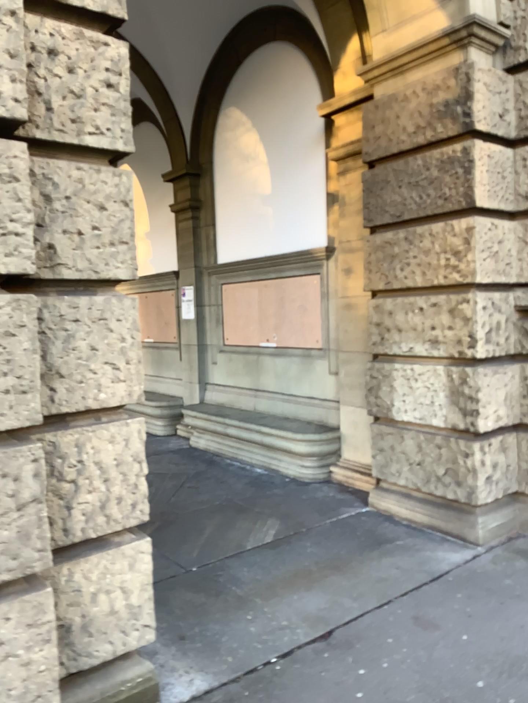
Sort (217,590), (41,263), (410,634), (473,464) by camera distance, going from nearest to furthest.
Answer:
(41,263)
(410,634)
(217,590)
(473,464)

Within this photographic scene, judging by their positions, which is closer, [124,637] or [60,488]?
[60,488]

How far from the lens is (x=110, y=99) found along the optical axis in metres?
2.26

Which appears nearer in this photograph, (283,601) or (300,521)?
(283,601)

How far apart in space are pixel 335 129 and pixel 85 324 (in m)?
3.39

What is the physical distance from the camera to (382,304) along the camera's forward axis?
4566 millimetres

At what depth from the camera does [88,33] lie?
7.21 feet

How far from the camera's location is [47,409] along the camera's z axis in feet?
7.04

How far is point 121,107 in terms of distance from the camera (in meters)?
2.28

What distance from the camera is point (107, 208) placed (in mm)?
2262

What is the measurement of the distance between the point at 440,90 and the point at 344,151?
0.96 m

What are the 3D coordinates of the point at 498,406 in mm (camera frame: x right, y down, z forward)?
(1582, 422, 3867)

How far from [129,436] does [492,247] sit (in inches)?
109

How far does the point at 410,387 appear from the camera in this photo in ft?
14.3

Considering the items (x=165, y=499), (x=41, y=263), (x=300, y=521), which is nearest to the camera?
(x=41, y=263)

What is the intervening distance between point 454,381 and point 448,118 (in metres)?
1.83

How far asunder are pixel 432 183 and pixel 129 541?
3153mm

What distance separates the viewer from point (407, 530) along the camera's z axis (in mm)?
4277

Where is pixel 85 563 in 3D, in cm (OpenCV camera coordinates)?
(-70, 86, 226)

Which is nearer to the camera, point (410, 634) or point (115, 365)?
point (115, 365)

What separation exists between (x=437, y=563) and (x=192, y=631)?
1.66 meters

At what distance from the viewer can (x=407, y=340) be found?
4363mm

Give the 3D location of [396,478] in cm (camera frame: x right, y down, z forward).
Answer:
(105, 106, 455)
